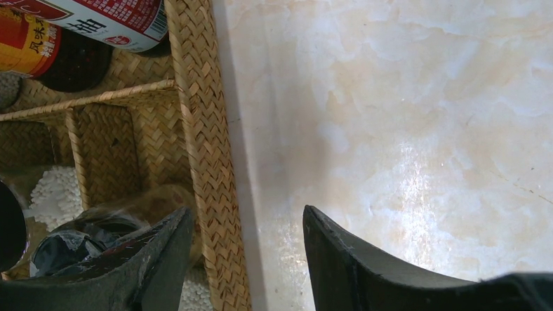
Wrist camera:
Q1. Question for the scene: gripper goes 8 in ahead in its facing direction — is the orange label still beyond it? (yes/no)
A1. no

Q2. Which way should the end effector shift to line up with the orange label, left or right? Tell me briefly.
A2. Looks like left.

